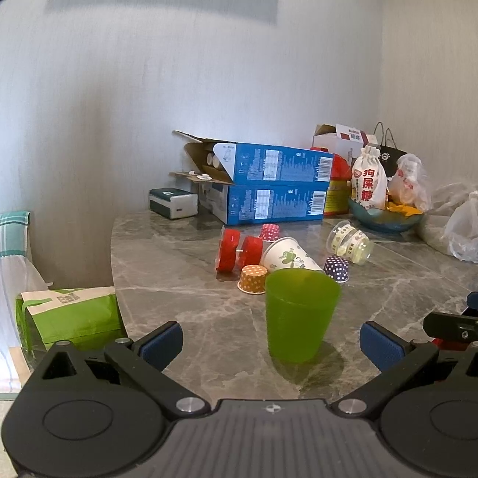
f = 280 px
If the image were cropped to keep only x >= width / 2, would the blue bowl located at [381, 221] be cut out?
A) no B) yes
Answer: A) no
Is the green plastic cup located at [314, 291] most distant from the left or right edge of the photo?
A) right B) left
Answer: B) left
